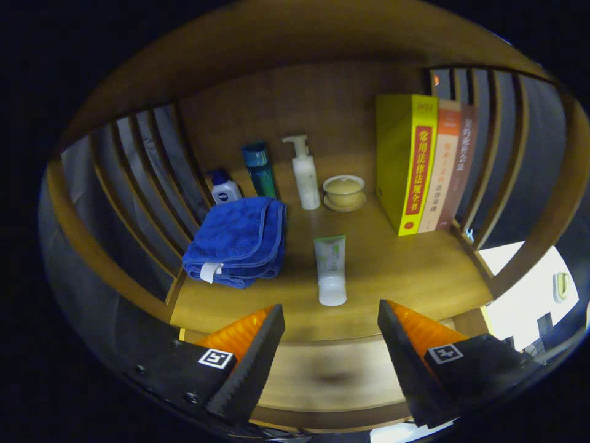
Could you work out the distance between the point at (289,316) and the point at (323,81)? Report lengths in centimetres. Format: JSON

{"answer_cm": 47.8}

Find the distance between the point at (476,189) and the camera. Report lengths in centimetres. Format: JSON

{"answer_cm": 22.6}

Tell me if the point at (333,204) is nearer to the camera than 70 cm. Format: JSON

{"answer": true}

